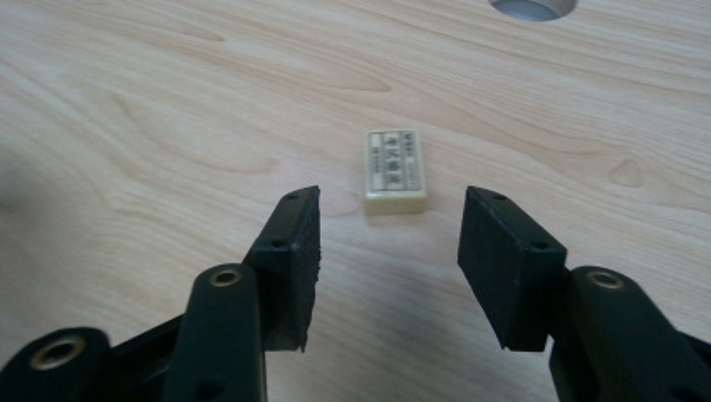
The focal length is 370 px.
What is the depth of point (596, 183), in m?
0.141
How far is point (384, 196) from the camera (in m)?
0.129
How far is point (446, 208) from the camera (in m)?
0.139
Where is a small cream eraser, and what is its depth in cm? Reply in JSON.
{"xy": [396, 188], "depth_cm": 13.0}
